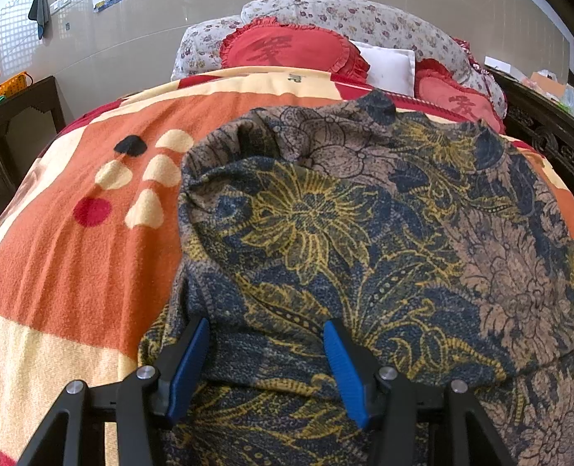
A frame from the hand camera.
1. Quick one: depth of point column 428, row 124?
202 millimetres.
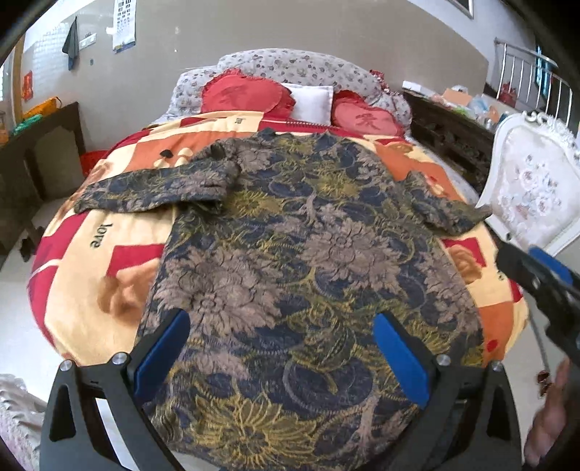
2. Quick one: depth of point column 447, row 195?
481 millimetres.
